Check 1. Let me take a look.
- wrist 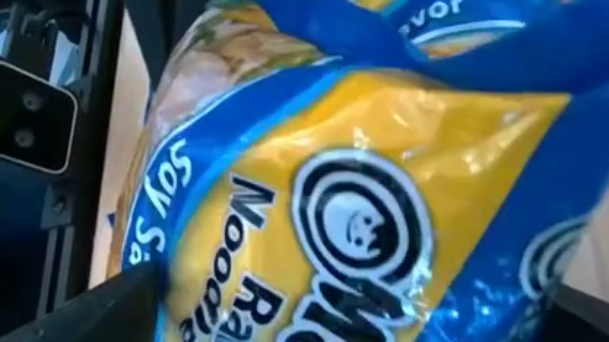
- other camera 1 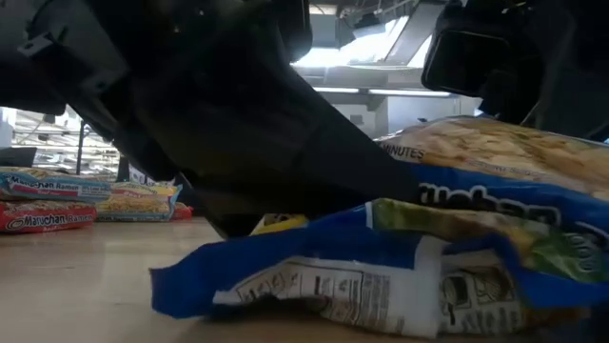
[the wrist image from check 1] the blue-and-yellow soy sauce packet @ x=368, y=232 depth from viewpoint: 7.4 centimeters
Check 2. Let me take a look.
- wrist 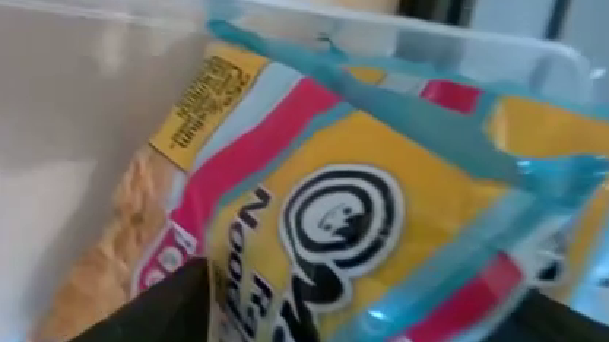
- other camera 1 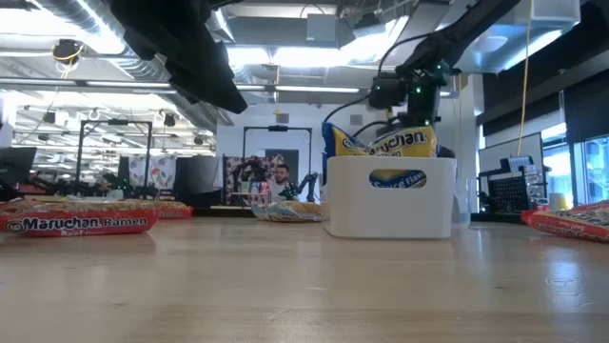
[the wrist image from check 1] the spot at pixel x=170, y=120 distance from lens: 9.8 centimeters
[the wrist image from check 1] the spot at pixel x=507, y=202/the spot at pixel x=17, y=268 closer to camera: The spot at pixel x=507, y=202
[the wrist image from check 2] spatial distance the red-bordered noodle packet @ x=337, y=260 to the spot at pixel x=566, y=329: 3.5 centimeters
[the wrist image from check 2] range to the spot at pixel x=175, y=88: 15.8 centimeters
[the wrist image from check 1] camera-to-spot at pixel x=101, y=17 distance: 25.5 centimeters
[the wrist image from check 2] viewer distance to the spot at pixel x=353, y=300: 7.9 centimeters
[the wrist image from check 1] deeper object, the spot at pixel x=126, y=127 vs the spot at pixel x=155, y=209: The spot at pixel x=126, y=127
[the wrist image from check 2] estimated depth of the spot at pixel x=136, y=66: 14.9 centimeters
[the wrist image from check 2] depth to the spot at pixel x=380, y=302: 7.7 centimeters
